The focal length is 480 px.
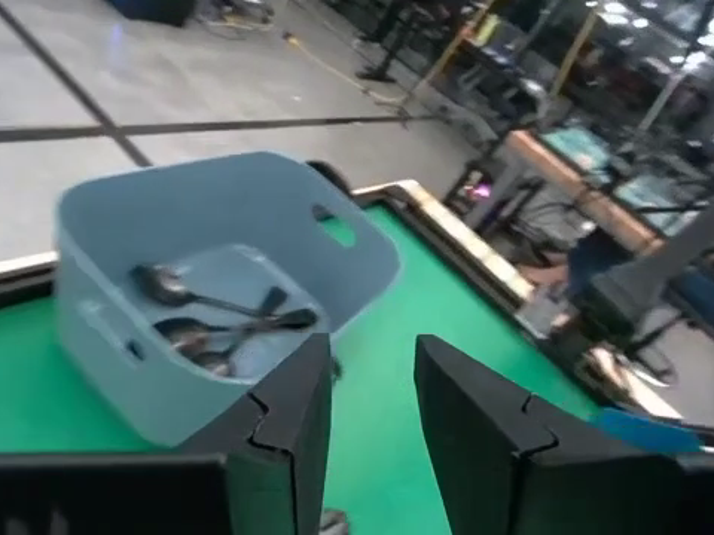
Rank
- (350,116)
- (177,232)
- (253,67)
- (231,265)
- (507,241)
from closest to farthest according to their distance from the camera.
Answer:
(177,232), (231,265), (507,241), (253,67), (350,116)

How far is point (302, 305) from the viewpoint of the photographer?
511 mm

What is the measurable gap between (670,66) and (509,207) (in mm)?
2316

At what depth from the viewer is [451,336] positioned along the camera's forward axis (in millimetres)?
629

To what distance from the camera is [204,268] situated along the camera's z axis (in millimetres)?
476

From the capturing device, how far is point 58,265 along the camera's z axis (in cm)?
28.9

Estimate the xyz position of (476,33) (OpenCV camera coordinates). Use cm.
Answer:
(97.1, -191.5, 399.7)

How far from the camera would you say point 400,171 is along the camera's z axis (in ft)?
10.669

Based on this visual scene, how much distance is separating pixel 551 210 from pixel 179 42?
260.9 cm

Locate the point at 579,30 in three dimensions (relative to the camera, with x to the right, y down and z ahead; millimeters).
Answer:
(1804, -1933, 4022)

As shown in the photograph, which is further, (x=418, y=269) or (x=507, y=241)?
(x=507, y=241)

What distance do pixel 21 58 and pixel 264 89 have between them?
139.3 cm

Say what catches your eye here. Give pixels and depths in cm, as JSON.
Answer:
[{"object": "grey-blue bin", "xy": [220, 321], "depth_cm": 43.8}]

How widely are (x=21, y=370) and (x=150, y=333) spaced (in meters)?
0.133

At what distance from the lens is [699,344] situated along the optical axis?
12.783 feet

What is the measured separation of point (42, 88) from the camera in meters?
1.894

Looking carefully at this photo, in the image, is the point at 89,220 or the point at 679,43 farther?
the point at 679,43

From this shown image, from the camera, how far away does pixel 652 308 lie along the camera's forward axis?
0.643 meters
